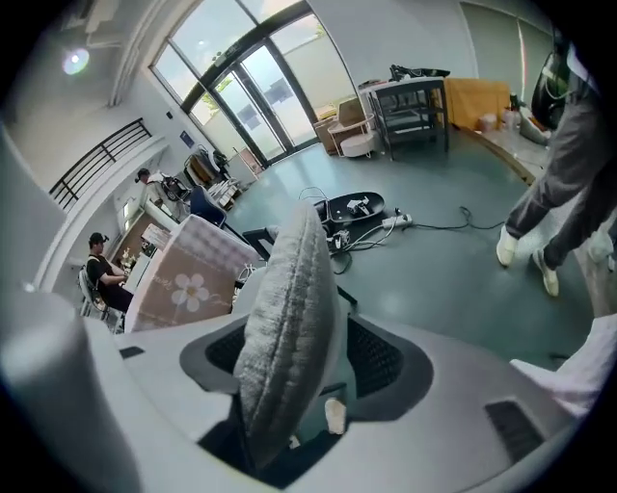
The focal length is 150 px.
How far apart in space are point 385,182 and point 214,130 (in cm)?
419.9

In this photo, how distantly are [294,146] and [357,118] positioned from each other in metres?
1.780

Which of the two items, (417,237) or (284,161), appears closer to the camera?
(417,237)

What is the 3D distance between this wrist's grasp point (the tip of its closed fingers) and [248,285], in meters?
0.557

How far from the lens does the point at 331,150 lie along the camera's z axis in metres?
2.087

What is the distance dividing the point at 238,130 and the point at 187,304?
12.820ft

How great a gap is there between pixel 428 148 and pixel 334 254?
1717mm

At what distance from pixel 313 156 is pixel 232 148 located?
2.358m

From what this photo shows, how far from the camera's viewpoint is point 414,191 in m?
1.000

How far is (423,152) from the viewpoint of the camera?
120.6cm

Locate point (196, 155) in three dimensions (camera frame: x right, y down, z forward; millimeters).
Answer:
(-2785, -2260, 2767)

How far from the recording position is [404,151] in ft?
4.444

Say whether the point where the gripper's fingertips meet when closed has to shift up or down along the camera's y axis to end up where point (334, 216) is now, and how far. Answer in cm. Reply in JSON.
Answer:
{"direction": "up", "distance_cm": 29.4}

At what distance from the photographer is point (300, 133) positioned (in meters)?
2.760

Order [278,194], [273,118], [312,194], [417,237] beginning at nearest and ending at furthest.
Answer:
[417,237] → [312,194] → [278,194] → [273,118]

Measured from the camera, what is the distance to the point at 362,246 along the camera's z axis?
94.3cm

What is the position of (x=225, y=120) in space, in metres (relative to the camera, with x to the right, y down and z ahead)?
(-1.969, -2.993, 2.562)

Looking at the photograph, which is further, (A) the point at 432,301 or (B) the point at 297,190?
(B) the point at 297,190

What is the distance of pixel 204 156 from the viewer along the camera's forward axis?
9.166 feet

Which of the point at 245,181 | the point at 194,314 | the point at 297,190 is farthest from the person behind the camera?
the point at 245,181

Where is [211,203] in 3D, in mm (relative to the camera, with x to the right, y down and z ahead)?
(-905, -396, 1203)

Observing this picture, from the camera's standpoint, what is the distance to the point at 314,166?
2.139m

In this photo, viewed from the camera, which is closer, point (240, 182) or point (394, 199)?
point (394, 199)

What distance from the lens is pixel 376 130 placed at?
63.70 inches

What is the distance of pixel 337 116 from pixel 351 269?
218.0 centimetres

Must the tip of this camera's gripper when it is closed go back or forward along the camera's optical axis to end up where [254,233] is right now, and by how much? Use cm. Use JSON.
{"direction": "forward", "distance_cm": 31.9}

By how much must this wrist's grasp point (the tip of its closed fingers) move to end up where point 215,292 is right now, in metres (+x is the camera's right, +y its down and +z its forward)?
(-0.471, 0.192, 0.558)
